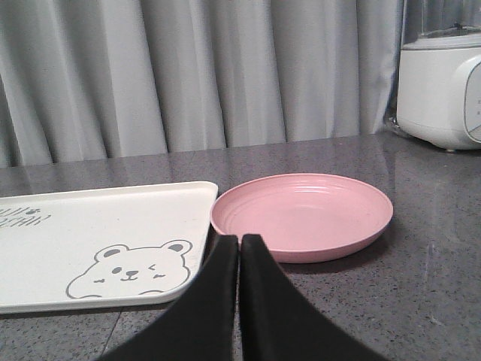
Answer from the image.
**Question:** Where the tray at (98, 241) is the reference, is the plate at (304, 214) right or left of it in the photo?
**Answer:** right

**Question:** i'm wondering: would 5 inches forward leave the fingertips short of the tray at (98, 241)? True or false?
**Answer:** true

